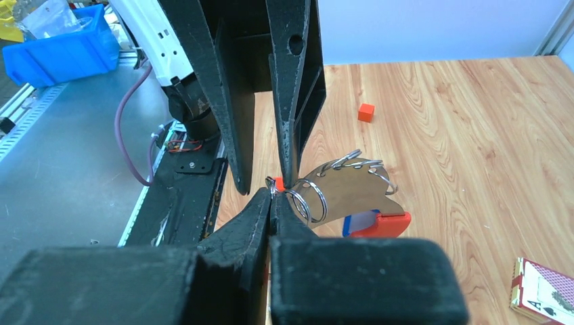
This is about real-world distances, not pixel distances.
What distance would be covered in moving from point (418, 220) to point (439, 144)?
168 millimetres

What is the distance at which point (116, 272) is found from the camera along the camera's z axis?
3.2 centimetres

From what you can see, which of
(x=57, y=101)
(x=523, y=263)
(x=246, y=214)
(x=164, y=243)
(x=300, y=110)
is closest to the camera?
(x=246, y=214)

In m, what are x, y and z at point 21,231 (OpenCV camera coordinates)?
(-0.440, 0.118, 0.482)

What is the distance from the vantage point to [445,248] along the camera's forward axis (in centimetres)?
40.9

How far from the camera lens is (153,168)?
0.544 meters

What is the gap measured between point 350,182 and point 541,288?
0.368 metres

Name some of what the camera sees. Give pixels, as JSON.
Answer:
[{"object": "keyring", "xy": [324, 201]}]

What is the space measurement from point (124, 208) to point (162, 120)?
216 mm

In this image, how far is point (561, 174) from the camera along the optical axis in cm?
46.6

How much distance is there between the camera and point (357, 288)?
0.030m

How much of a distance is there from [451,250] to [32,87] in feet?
3.345

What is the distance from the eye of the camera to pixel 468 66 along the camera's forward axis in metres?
0.660

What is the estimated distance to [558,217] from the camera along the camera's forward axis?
0.423 metres

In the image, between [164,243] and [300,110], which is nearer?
[300,110]

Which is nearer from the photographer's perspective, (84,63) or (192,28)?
(192,28)

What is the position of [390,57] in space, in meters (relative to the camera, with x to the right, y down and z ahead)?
(0.277, -0.270, 0.753)

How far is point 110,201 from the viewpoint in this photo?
1.658 ft
